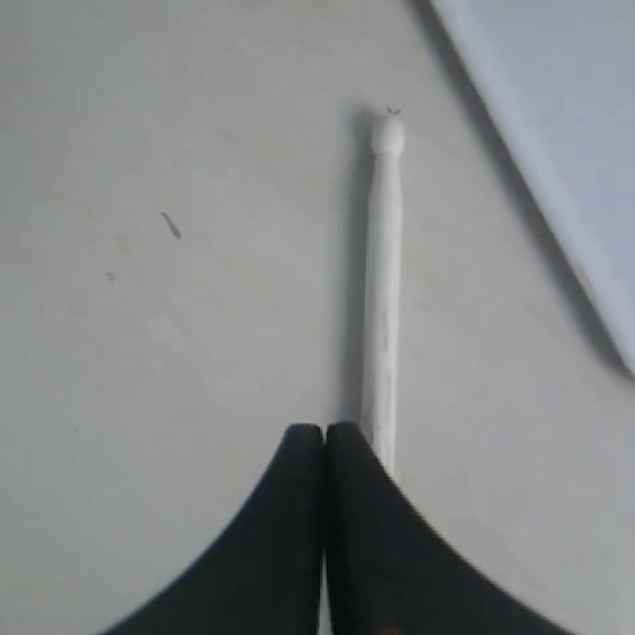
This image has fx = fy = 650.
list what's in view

A pale surface with small dark marks, a thin white rod with a rounded end, the edge of a flat pale object, and dark gripper fingers.

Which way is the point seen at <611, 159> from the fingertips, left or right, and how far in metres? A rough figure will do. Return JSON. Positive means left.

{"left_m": -0.13}

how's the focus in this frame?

Soft, slightly blurry overall.

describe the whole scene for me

The camera looks down at a pale grey surface with a few small dark marks on it. A slim white stick with a knob-like tip lies roughly vertical in the frame, its lower part hidden by dark gripper fingers. A flat, pale bluish-white object with a straight edge cuts across the upper right corner.

